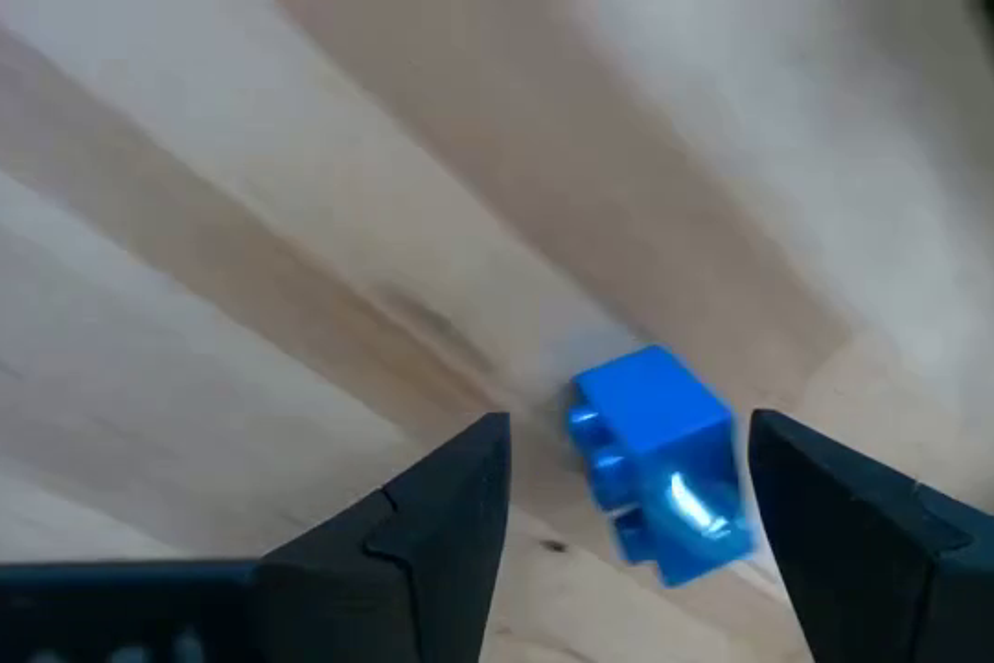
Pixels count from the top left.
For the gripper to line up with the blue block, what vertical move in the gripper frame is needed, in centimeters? Up: 0.4 cm.
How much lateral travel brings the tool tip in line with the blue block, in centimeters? Right: 0.2 cm.
